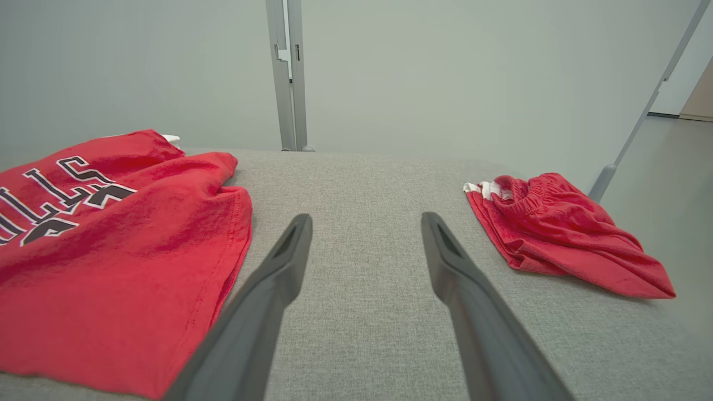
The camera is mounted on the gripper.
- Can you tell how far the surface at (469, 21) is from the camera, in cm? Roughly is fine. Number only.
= 64
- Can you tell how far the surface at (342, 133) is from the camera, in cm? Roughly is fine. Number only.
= 79
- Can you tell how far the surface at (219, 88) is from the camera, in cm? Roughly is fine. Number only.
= 70
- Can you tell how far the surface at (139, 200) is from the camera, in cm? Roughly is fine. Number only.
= 23
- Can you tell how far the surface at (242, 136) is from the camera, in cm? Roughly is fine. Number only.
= 77
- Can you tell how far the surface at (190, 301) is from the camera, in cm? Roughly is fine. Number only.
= 20
